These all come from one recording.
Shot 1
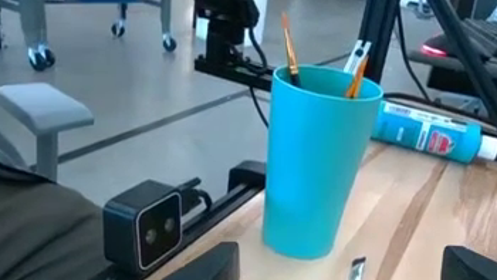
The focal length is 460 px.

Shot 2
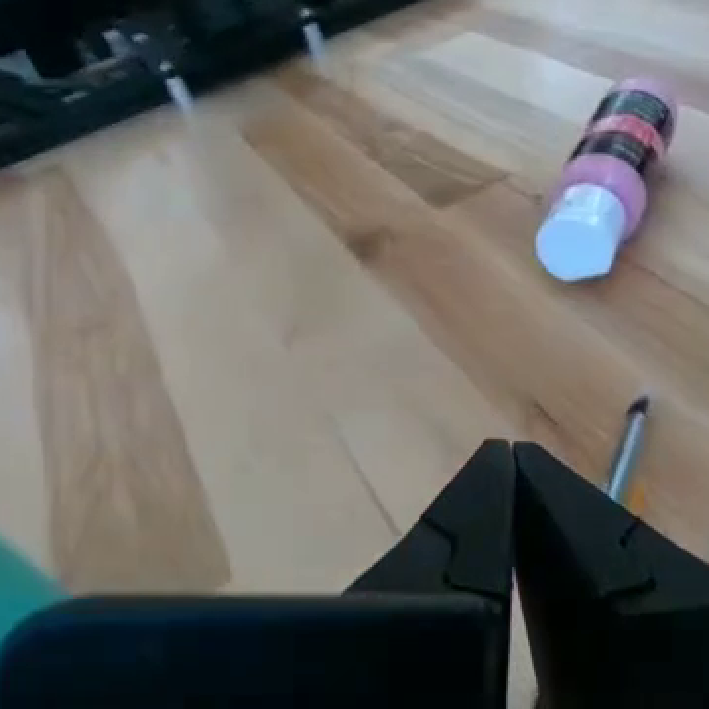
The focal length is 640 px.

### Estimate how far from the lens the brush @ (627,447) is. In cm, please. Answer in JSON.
{"estimate_cm": 17.5}

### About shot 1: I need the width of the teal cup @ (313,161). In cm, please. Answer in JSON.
{"estimate_cm": 6.5}

